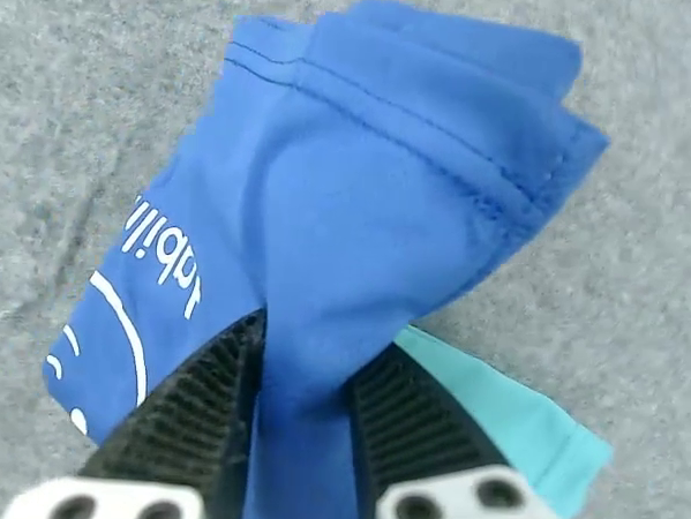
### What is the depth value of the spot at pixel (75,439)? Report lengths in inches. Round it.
about 9 in

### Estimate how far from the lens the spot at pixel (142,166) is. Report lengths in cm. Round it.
about 23 cm

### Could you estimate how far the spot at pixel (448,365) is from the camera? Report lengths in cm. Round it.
about 26 cm

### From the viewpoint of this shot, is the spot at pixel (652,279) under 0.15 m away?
no

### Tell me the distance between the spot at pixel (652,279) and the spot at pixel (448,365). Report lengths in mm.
about 154 mm

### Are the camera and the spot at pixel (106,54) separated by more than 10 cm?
yes

